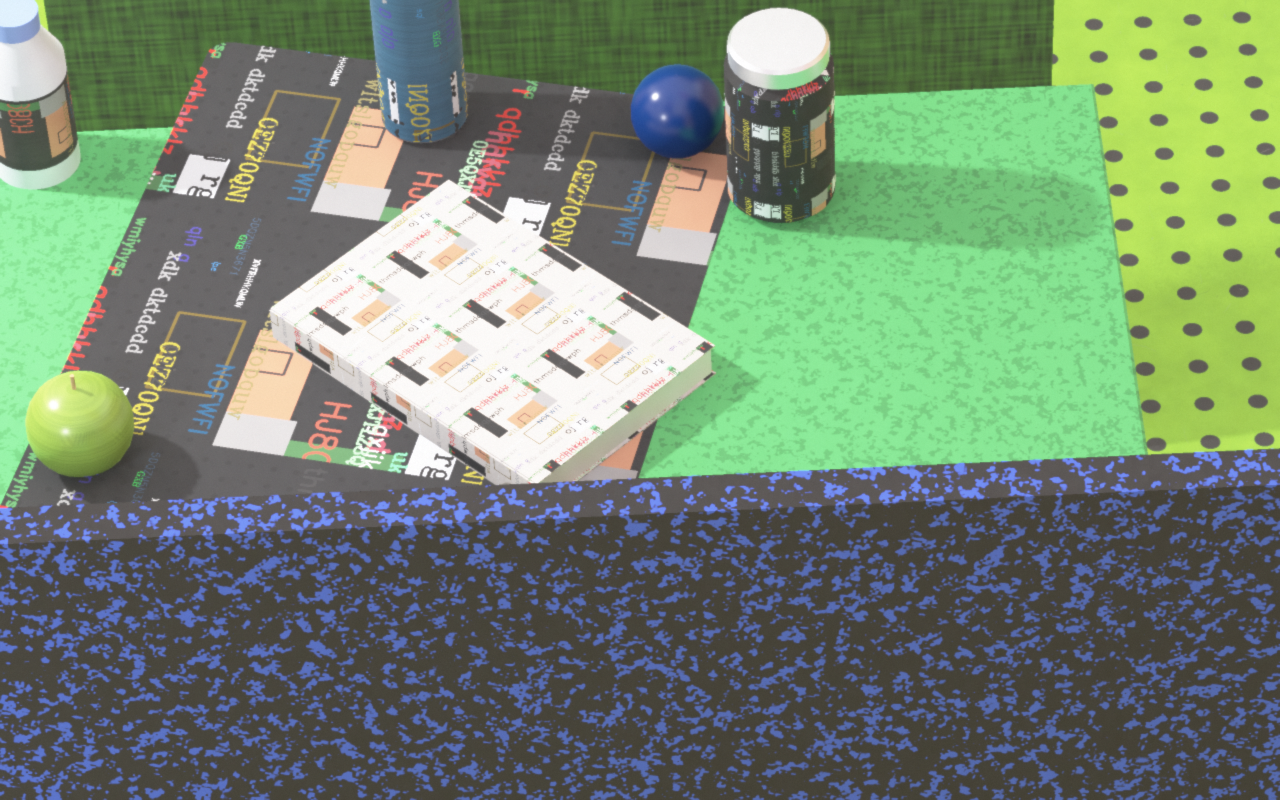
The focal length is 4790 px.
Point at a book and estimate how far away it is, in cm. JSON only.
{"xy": [492, 342], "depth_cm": 277.3}
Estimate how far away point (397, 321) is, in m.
2.79
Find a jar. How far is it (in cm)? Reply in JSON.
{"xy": [780, 116], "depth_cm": 280.2}
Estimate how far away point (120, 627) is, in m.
1.93
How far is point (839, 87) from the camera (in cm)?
337.9
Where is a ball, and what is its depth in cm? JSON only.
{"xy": [677, 111], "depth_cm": 287.4}
